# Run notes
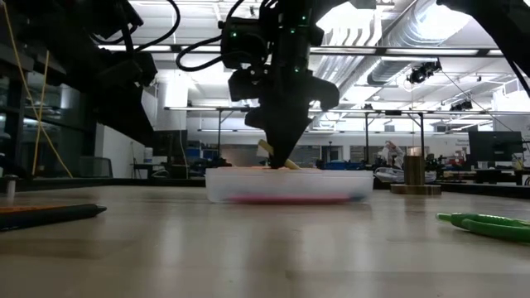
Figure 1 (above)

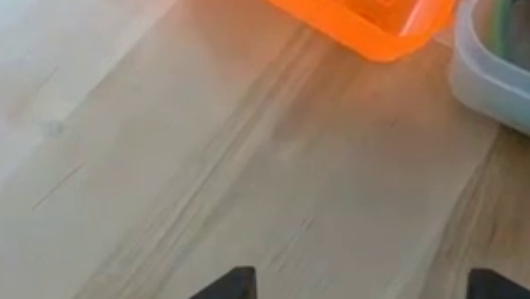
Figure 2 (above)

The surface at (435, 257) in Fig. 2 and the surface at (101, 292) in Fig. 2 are 11.2 cm apart.
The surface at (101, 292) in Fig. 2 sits 18.8 cm from the camera.
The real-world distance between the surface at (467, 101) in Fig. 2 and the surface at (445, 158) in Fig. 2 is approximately 2.4 cm.
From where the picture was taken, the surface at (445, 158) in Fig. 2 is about 20.7 cm away.
